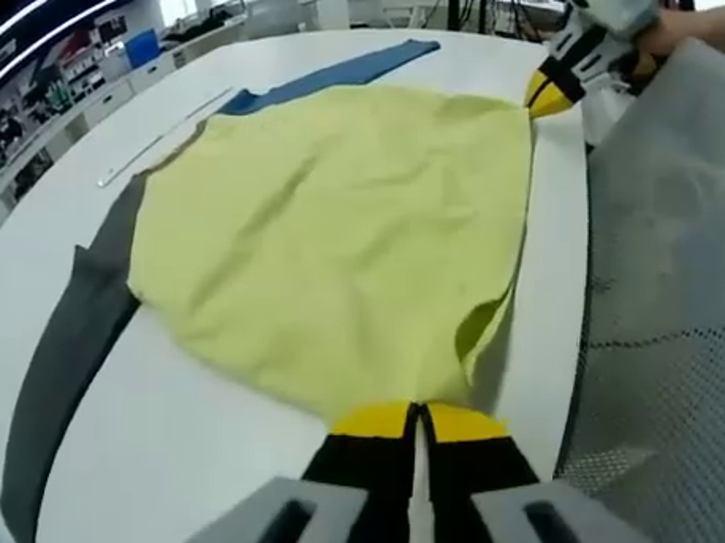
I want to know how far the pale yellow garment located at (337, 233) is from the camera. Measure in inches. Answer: around 8.8 inches
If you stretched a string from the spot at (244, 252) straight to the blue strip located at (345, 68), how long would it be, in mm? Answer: around 400 millimetres
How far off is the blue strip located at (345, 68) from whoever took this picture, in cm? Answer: around 46.6 centimetres
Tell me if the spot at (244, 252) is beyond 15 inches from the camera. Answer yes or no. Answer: no
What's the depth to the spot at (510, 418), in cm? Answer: around 13.3 centimetres
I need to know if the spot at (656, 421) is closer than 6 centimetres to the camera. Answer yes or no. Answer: no
